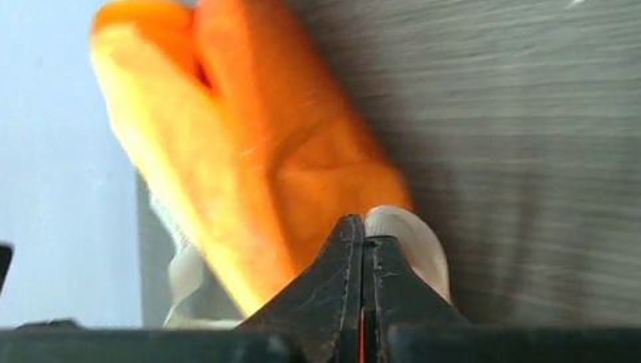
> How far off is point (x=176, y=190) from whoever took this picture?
22.6cm.
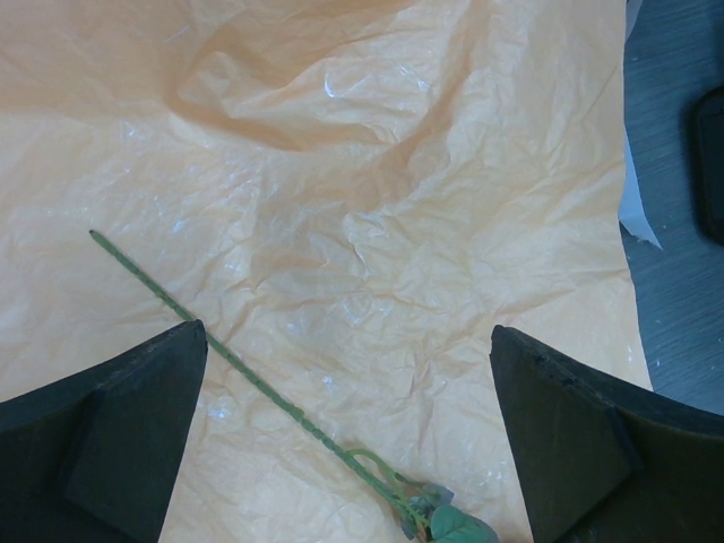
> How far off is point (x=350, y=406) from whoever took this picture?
34.0cm.
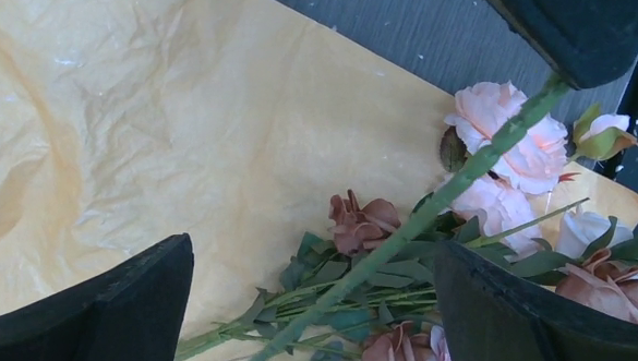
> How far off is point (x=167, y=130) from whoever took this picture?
33.6cm.
